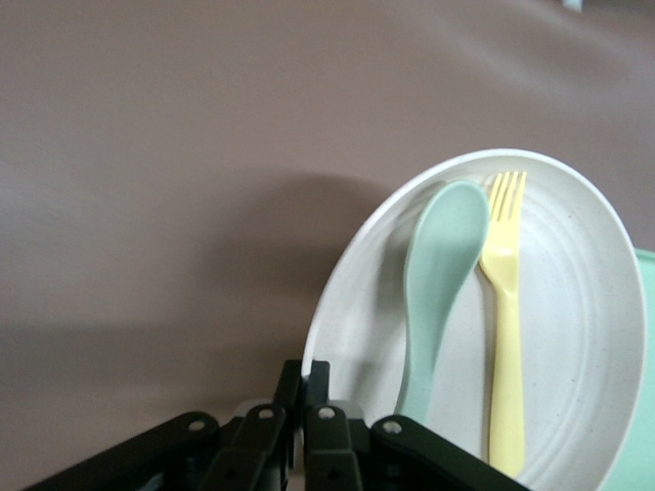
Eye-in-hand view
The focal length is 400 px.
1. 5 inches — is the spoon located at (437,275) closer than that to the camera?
no
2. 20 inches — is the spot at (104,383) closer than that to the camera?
yes
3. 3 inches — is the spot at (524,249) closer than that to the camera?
no
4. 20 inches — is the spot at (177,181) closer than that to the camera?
yes
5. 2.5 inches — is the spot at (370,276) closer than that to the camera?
no
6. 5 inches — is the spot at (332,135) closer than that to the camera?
no
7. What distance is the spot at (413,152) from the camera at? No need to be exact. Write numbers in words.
eleven inches
